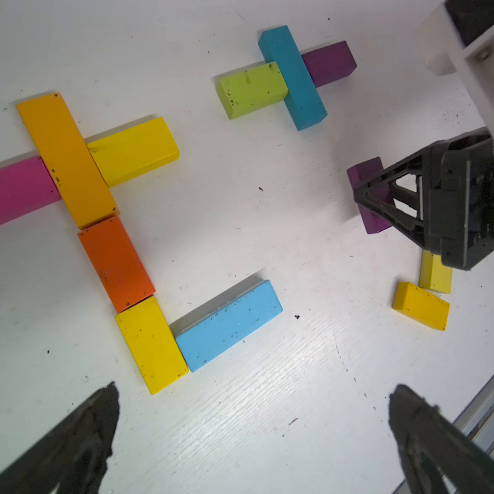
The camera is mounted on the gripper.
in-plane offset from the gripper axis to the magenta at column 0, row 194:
left: 16.8 cm and up: 3.2 cm
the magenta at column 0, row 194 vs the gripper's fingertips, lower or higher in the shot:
higher
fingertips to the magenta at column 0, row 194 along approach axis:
11.6 cm
